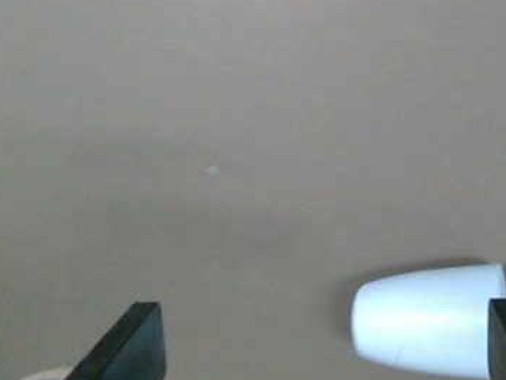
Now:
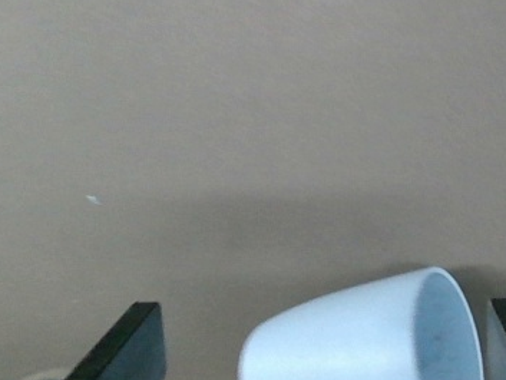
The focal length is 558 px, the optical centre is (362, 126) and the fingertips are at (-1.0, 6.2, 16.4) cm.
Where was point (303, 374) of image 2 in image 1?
[407, 324]
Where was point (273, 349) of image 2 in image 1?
[378, 303]
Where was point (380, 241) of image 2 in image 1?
[433, 234]
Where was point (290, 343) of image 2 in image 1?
[393, 301]
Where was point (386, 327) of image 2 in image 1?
[473, 301]
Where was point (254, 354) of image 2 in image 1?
[362, 307]
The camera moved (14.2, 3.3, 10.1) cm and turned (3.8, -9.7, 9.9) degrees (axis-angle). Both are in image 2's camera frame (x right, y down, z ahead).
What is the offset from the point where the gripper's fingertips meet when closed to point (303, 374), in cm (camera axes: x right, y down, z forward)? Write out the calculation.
Same point in image 1: (407, 324)
Lens distortion: small
Corrected for the turn = (407, 324) rotated by (-3.8, 9.7, -9.9) degrees = (546, 354)
Shift in x = 546 - 303 = 243 px
Pixels from centre = 546 - 362 = 184 px
Depth = (focal length * move right - pixels from centre * move ahead) / shift = (558 * 14.2 - 184 * 10.1) / 243 = (7923.6 - 1858.4) / 243 = 6065.2 / 243 = 25.0 cm
Right of the camera = (x - centre x) * depth / focal length = (303 - 362) * 25.0 / 558 = -2.6 cm
Down from the camera = (y - centre y) * depth / focal length = (374 - 126) * 25.0 / 558 = 11.1 cm
Offset = (right, down, depth) - fingertips = (-2.6, 11.1, 25.0) - (-1.0, 6.2, 16.4) = (-1.6, 4.9, 8.6) cm
Between the fingers? no
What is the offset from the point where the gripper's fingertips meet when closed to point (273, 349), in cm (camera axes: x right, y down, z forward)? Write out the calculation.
Same point in image 1: (378, 303)
Lens distortion: small
Corrected for the turn = (378, 303) rotated by (-3.8, 9.7, -9.9) degrees = (510, 335)
Shift in x = 510 - 273 = 237 px
Pixels from centre = 510 - 362 = 148 px
Depth = (focal length * move right - pixels from centre * move ahead) / shift = (558 * 14.2 - 148 * 10.1) / 237 = (7923.6 - 1494.8) / 237 = 6428.8 / 237 = 27.1 cm
Right of the camera = (x - centre x) * depth / focal length = (273 - 362) * 27.1 / 558 = -4.3 cm
Down from the camera = (y - centre y) * depth / focal length = (349 - 126) * 27.1 / 558 = 10.8 cm
Offset = (right, down, depth) - fingertips = (-4.3, 10.8, 27.1) - (-1.0, 6.2, 16.4) = (-3.3, 4.6, 10.7) cm
Between the fingers? no
